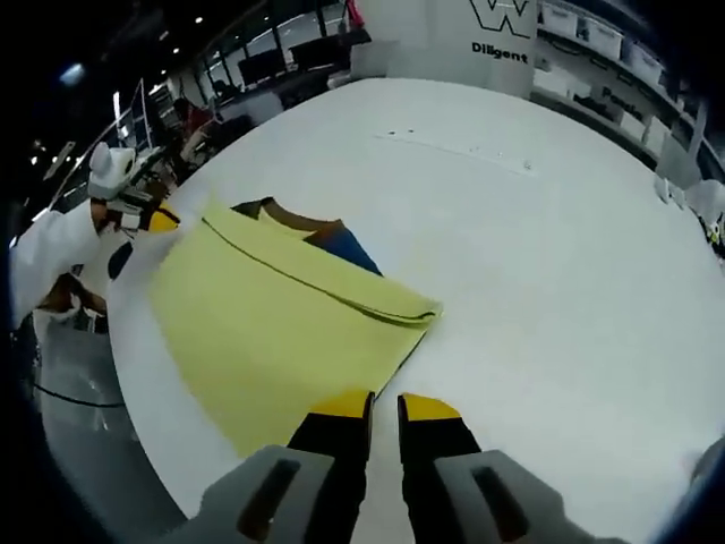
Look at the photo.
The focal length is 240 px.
[request] what depth is the surface at (554, 132) at
[A] 213 millimeters [B] 354 millimeters [C] 128 millimeters
[reply] B
[request] Please give distance of the surface at (554, 132) from the surface at (505, 331).
[A] 958 millimeters [B] 542 millimeters
[reply] B
[request] the camera and the surface at (299, 105) more than 280 millimeters apart?
[A] No [B] Yes
[reply] B
